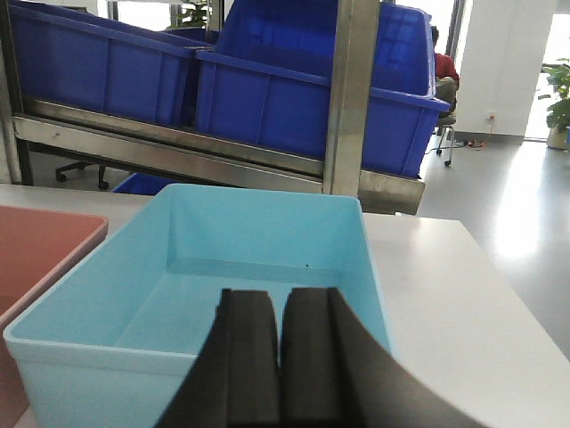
How far do you reckon the spot at pixel x=183, y=148 is from the spot at pixel x=455, y=309? Measure in centimeters.
53.9 centimetres
Depth of the spot at pixel x=183, y=148 from the viewer? Measure in centimeters.
81.8 centimetres
Is the spot at pixel x=455, y=309 further away from the camera than the spot at pixel x=389, y=359? (Y/N)
Y
how far away is the spot at pixel x=364, y=371 from the camera in this shot
Measure in centimeters.
7.8 centimetres
which one closer to camera, the spot at pixel x=329, y=283 or the spot at pixel x=219, y=160?
The spot at pixel x=329, y=283
please estimate depth for the spot at pixel x=349, y=262
Measure in centimeters.
51.8 centimetres
